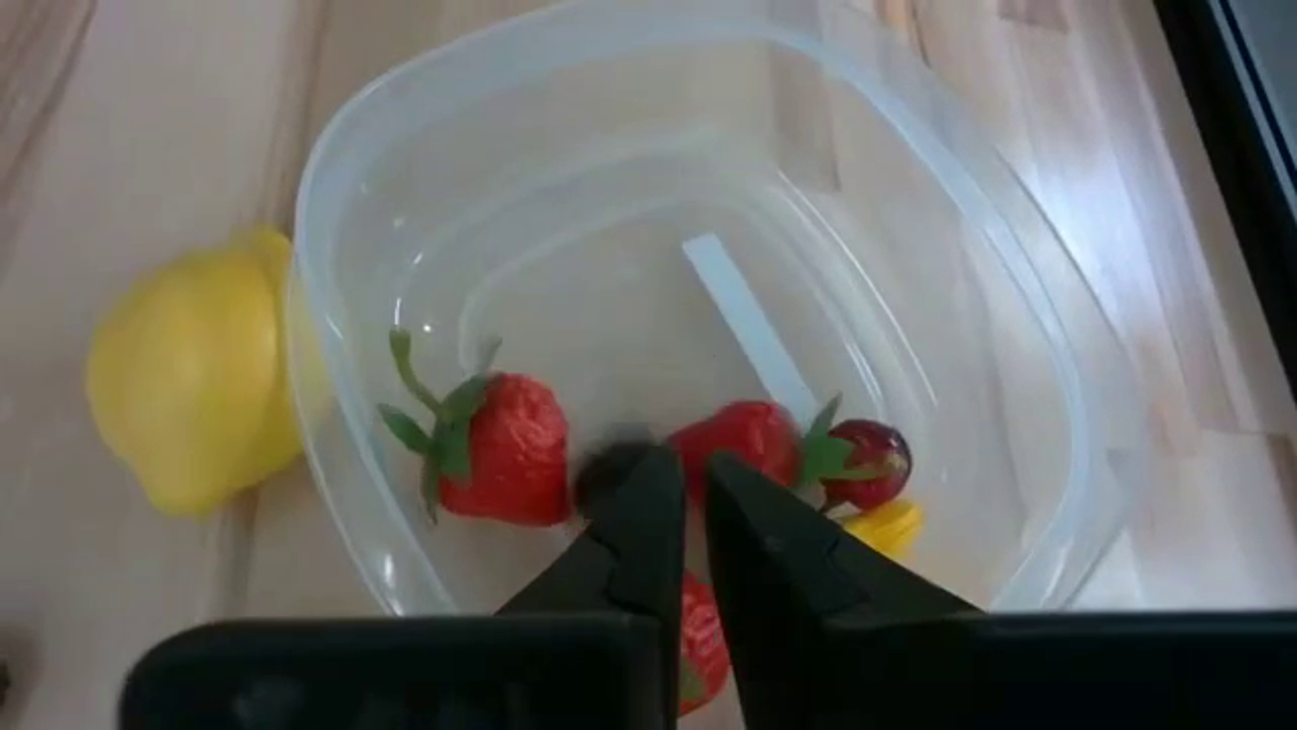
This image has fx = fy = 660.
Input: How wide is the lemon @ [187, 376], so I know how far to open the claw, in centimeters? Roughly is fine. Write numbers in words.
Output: four centimetres
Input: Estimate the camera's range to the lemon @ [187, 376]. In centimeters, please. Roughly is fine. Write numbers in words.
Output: twelve centimetres
